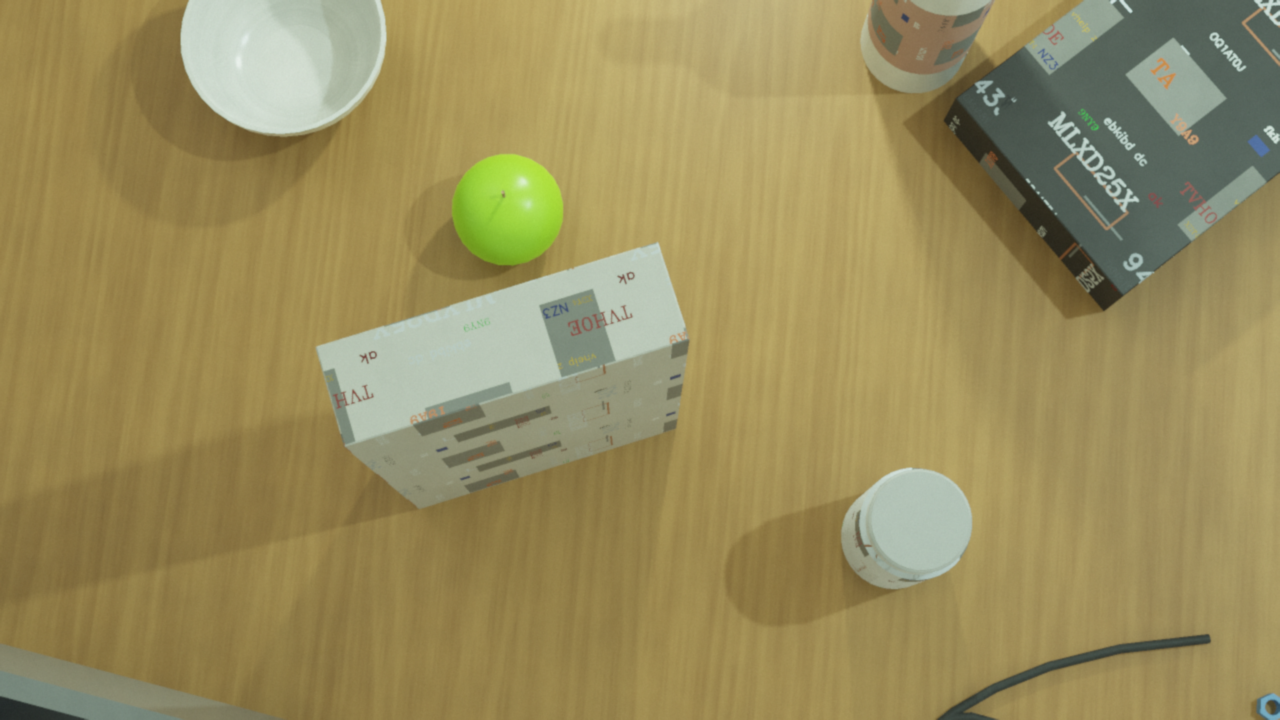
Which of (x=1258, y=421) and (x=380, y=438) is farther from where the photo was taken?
(x=1258, y=421)

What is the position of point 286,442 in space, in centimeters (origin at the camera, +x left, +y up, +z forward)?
(24.4, -5.7, 123.1)

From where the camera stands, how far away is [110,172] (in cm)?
126.6

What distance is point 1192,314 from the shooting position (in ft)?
4.10

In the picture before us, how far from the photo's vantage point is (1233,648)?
1.21 metres

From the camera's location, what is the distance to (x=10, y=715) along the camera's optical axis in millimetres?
1194

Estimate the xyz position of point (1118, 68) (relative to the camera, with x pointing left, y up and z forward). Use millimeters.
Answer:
(-330, 201, 1228)

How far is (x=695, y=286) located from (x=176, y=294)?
0.36 meters

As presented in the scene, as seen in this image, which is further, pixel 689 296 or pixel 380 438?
pixel 689 296

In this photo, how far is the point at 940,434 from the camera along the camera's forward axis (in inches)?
48.56

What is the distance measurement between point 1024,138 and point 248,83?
0.55 m

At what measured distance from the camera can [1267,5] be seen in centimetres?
123.7

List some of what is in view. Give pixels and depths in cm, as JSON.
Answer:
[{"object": "bowl", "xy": [283, 60], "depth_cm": 127.7}, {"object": "box", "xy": [513, 378], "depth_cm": 91.4}]

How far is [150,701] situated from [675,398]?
36.0 centimetres

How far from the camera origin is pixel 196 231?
1.26 metres

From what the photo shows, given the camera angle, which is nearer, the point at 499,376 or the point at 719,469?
the point at 499,376

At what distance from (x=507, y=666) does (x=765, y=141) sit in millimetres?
410

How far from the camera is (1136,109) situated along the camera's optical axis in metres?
1.22
